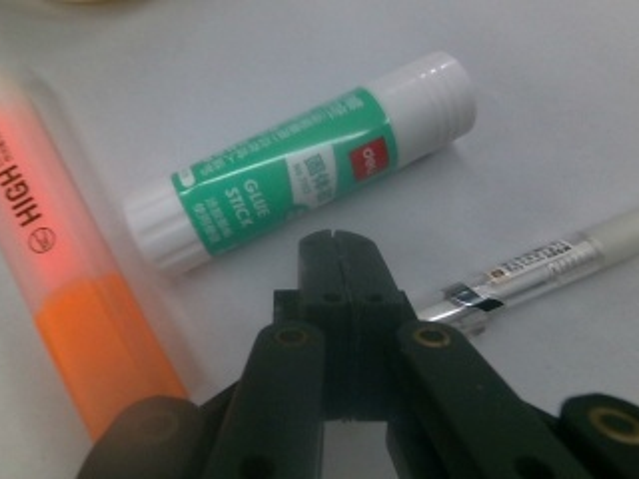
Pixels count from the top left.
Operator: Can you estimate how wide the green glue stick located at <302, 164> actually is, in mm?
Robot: 23 mm
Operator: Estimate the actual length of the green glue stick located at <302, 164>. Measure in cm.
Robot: 9.4 cm
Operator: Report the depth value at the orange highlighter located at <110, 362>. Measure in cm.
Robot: 10.7 cm
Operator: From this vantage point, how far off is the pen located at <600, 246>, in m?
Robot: 0.121 m
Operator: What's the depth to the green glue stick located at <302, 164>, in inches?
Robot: 4.3 in
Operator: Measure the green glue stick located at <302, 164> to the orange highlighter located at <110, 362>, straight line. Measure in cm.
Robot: 6.8 cm
